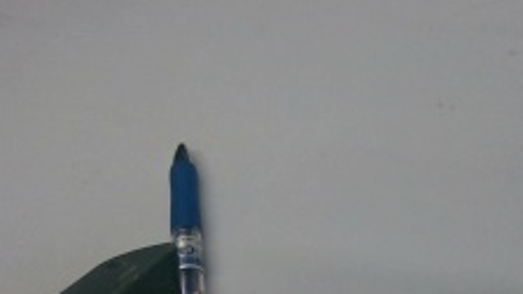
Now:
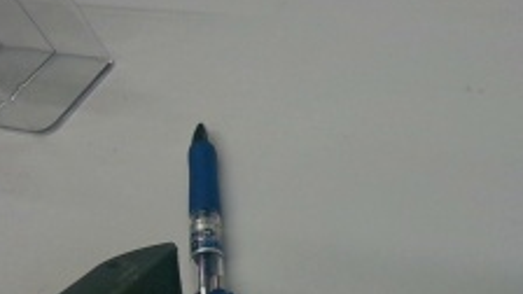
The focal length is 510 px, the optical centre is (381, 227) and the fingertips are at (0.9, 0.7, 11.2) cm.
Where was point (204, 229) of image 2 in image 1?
[185, 246]
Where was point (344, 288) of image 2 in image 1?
out of view
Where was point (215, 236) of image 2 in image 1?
[196, 253]
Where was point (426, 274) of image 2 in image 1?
[405, 285]
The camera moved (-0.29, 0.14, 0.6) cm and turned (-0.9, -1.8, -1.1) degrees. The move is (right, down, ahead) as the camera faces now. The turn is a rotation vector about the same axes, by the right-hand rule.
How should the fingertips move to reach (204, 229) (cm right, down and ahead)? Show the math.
In image 1: (185, 246)
Lens distortion: small
Without the rotation = (185, 246) rotated by (0.9, 1.8, 1.1) degrees = (203, 234)
Disparity in y = 234 - 229 = 5 px, too small to triangulate
Estimated depth: about 18.6 cm
Right of the camera = (x - centre x) * depth / focal length = (204 - 381) * 18.6 / 510 = -6.5 cm
Down from the camera = (y - centre y) * depth / focal length = (229 - 227) * 18.6 / 510 = 0.1 cm
Offset = (right, down, depth) - fingertips = (-6.5, 0.1, 18.6) - (0.9, 0.7, 11.2) = (-7.4, -0.6, 7.4) cm
Between the fingers? no
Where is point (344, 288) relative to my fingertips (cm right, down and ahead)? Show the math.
In image 1: out of view, so can't triangulate
Estimated depth: about 17.6 cm
Right of the camera = (x - centre x) * depth / focal length = (344 - 381) * 17.6 / 510 = -1.3 cm
Down from the camera = (y - centre y) * depth / focal length = (288 - 227) * 17.6 / 510 = 2.1 cm
Offset = (right, down, depth) - fingertips = (-1.3, 2.1, 17.6) - (0.9, 0.7, 11.2) = (-2.2, 1.4, 6.4) cm
Between the fingers? no
